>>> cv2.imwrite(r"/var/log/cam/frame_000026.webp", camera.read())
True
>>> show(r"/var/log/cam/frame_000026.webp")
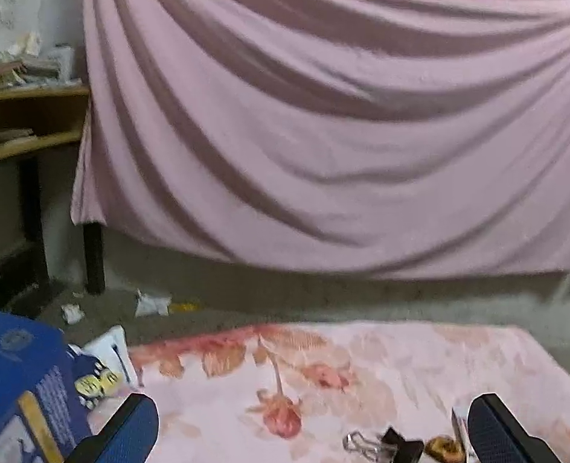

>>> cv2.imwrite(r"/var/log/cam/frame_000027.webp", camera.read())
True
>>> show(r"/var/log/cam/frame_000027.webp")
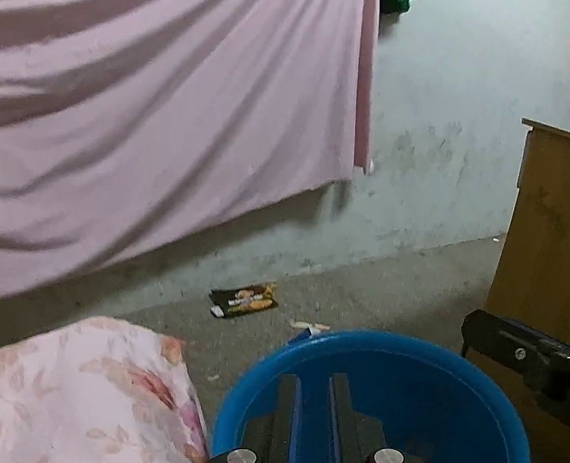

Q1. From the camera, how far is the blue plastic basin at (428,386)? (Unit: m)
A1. Estimated at 0.350 metres.

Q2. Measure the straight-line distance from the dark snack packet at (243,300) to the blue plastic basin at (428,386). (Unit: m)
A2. That's roughly 0.944 metres.

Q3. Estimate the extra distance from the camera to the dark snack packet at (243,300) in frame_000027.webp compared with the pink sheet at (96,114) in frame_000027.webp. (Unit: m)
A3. The dark snack packet at (243,300) in frame_000027.webp is farther by 0.381 metres.

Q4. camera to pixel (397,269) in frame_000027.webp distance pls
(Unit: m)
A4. Roughly 1.501 metres from the viewpoint.

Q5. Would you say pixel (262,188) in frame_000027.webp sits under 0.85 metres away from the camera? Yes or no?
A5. no

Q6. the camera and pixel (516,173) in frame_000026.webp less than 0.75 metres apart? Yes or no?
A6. no

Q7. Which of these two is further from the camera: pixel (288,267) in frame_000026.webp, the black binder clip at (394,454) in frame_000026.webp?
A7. Pixel (288,267) in frame_000026.webp is the more distant one.

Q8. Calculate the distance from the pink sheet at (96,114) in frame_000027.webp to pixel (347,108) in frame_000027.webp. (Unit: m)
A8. It's about 0.743 metres.

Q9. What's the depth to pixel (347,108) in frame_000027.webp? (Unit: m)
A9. That's 1.131 metres.

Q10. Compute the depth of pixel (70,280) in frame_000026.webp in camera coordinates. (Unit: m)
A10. Approximately 1.272 metres.

